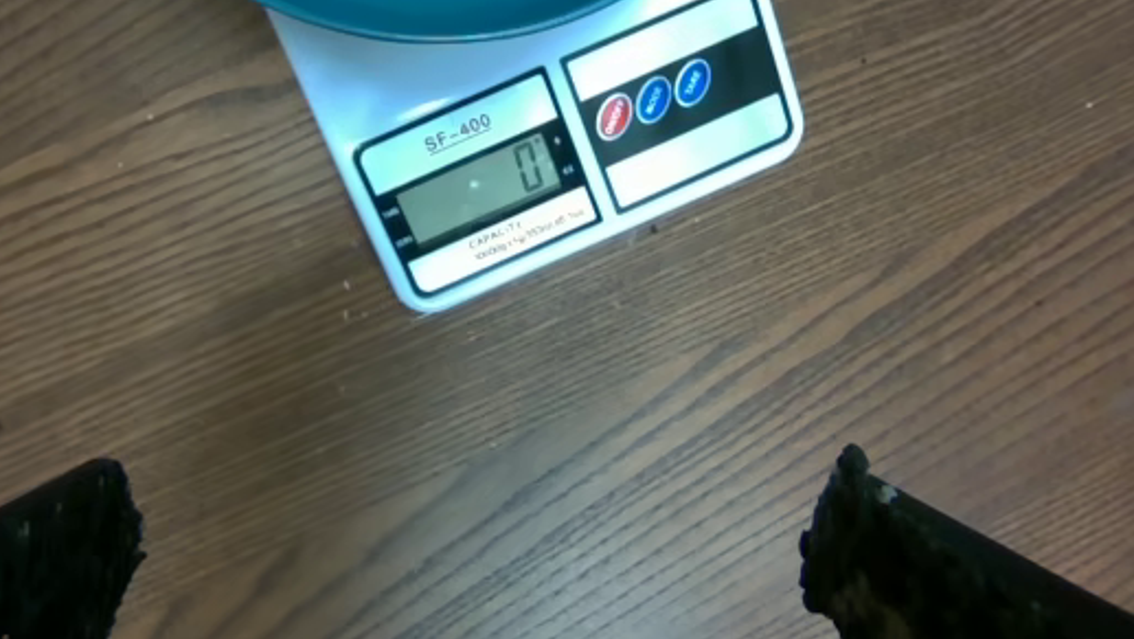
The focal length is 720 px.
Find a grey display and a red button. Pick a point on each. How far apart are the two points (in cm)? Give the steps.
Grey display: at (507, 178), depth ≈ 23.5 cm
Red button: at (613, 115), depth ≈ 23.5 cm
Gap in the image plane ≈ 4.0 cm
Depth gap = 23.5 - 23.5 = 0.0 cm
Total distance = √(gap in the image plane² + depth gap²) = √(4.0² + 0.0²) = 4.0 cm
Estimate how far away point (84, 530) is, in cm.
8.4
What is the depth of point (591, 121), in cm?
23.4
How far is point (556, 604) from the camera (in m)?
0.273
